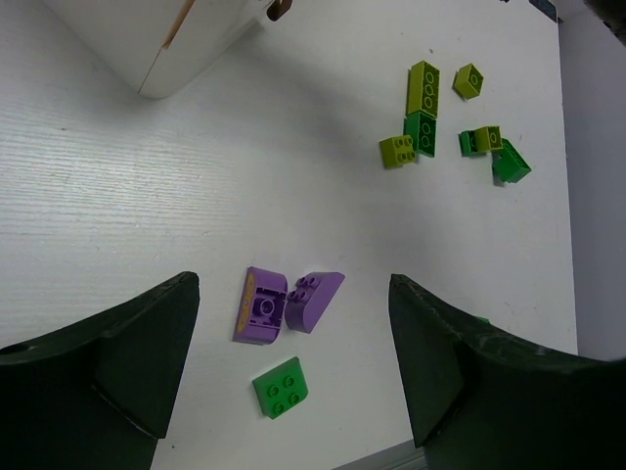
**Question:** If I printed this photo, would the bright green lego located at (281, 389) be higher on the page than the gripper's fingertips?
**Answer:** no

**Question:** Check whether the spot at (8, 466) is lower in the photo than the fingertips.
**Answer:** yes

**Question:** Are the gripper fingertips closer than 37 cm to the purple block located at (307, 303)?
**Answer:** yes

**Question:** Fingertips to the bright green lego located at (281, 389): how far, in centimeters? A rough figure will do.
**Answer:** 21 cm

